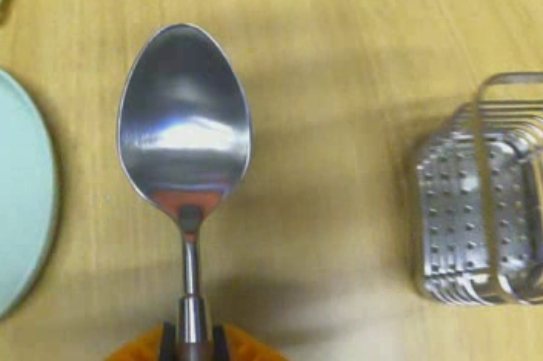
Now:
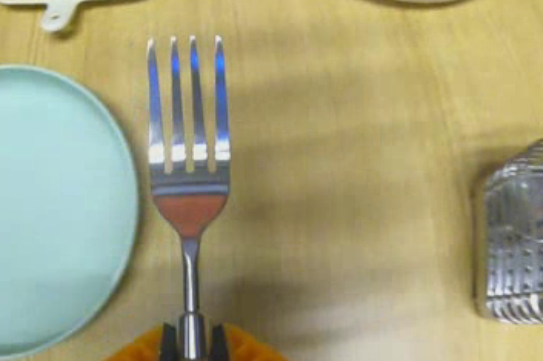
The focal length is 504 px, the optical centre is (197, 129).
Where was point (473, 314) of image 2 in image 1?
[414, 294]
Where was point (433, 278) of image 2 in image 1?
[369, 257]
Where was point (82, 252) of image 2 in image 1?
[6, 236]
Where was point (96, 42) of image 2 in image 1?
[24, 28]
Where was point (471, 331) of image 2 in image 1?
[415, 312]
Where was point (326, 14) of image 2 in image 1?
out of view
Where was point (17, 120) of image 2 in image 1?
out of view
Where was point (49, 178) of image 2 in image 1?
out of view
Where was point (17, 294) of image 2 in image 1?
out of view
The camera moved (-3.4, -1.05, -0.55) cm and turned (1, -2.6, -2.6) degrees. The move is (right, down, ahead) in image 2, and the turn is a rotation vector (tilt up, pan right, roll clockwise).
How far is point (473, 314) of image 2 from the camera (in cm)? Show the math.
In image 1: (414, 294)
Lens distortion: too large to triangulate
Depth ≈ 23.9 cm
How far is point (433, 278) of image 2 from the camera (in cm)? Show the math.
In image 1: (369, 257)
Lens distortion: too large to triangulate
Depth ≈ 25.4 cm
